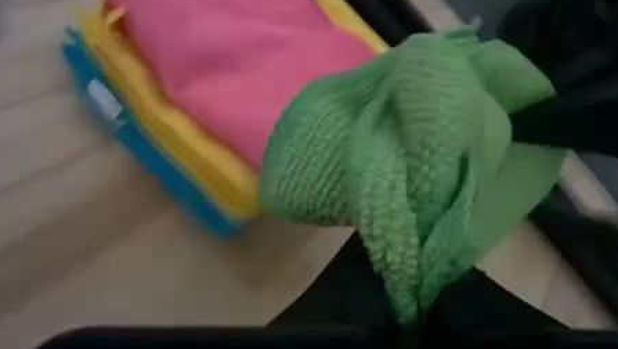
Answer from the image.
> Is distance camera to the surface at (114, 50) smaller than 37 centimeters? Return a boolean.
True
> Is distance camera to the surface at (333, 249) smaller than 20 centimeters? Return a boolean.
False
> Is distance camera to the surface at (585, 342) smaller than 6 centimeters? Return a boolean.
True
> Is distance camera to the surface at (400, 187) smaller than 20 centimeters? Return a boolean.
True
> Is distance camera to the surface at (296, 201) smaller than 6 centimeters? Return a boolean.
False
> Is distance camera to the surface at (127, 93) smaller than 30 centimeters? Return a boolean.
True
